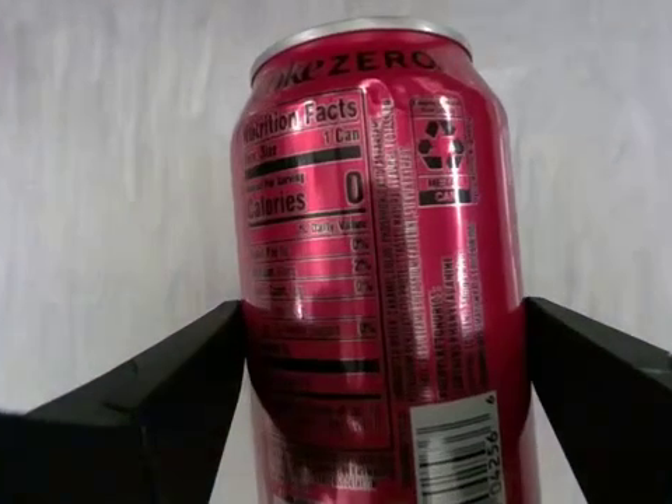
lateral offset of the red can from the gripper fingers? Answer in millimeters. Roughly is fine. 4 mm left to line up with the red can.
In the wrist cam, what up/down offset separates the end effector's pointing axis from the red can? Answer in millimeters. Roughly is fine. Estimate: 27 mm up.
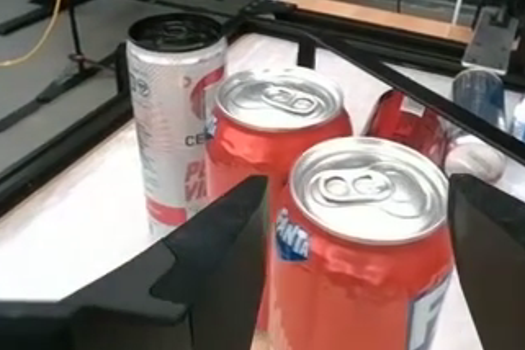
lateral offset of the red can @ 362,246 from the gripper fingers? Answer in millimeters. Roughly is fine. 6 mm right to line up with the red can @ 362,246.
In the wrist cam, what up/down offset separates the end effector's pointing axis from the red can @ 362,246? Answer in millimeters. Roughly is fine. Estimate: 38 mm down.
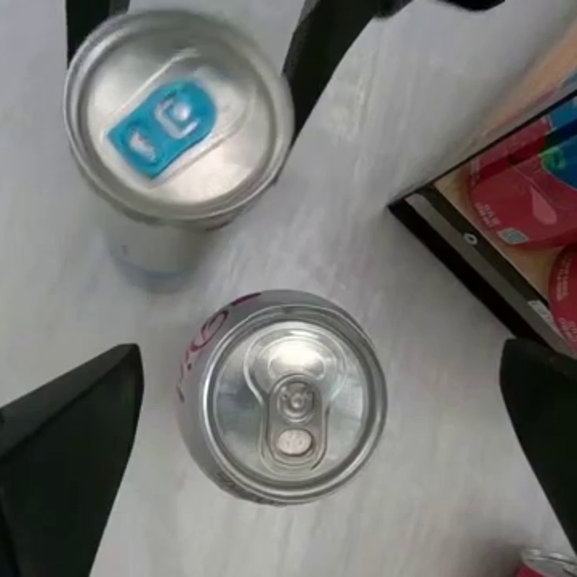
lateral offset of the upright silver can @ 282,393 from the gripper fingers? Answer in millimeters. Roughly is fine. 7 mm left to line up with the upright silver can @ 282,393.
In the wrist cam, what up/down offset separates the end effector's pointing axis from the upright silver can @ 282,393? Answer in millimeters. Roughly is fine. Estimate: 22 mm down.
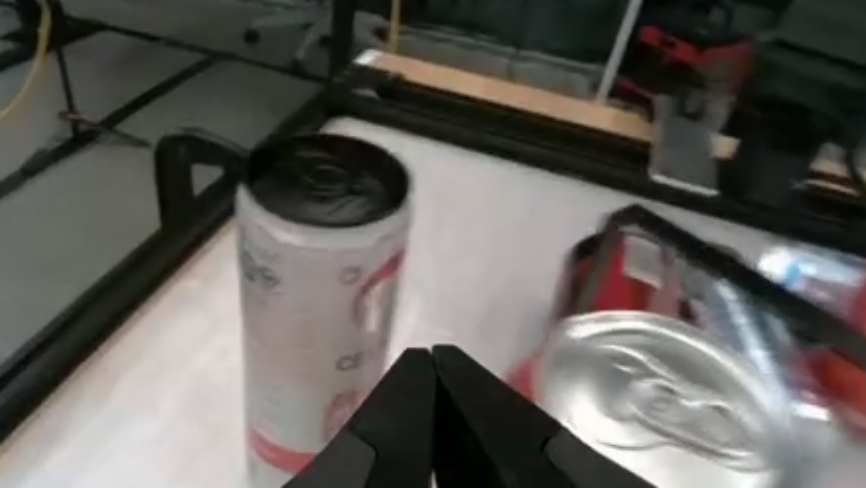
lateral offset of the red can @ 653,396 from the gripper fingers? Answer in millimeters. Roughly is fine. 48 mm right to line up with the red can @ 653,396.
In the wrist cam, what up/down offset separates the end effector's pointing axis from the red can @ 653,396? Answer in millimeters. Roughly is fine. Estimate: 13 mm down.
